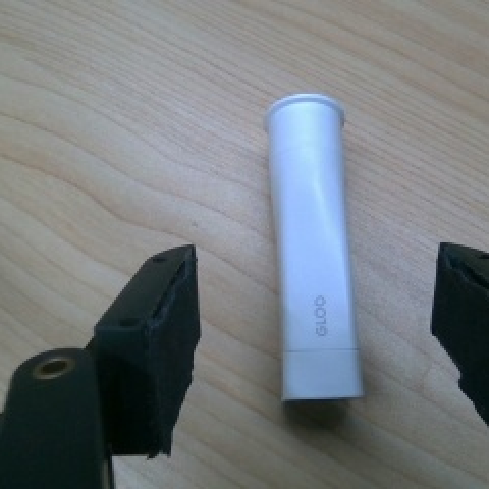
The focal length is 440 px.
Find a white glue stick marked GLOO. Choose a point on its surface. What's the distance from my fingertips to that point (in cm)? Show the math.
Where the fingertips would meet: at (315, 270), depth ≈ 11.2 cm
White glue stick marked GLOO: at (314, 263), depth ≈ 12.1 cm
Forward = object depth − fingertip depth = 12.1 − 11.2 = 0.9 cm
Right of the fingertips ≈ 0.0 cm
Down from the fingertips ≈ -0.1 cm
Distance = √(forward² + right² + down²) = √(0.9² + 0.0² + (-0.1)²) = 0.9 cm
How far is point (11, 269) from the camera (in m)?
0.138
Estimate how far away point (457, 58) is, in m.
0.180
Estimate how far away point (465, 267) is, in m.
0.086
